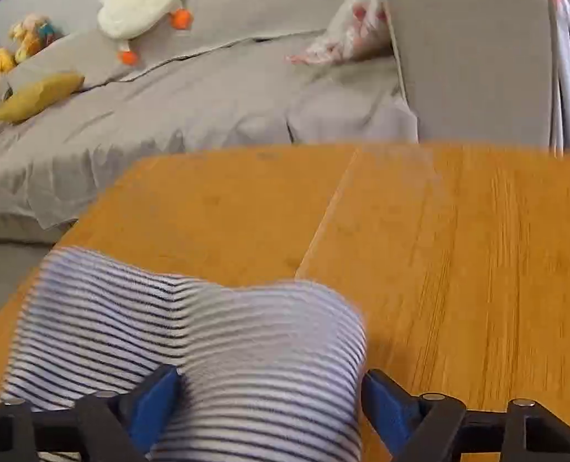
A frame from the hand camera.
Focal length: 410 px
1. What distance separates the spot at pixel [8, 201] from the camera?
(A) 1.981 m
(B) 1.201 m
B
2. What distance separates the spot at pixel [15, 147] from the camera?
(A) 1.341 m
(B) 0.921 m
A
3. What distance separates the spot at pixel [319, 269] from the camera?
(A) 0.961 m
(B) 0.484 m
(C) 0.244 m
C
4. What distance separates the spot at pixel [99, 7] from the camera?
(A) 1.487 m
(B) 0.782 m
A
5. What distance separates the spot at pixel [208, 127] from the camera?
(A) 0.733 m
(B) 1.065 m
A
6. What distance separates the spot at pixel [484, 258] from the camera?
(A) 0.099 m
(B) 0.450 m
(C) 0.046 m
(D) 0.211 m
D
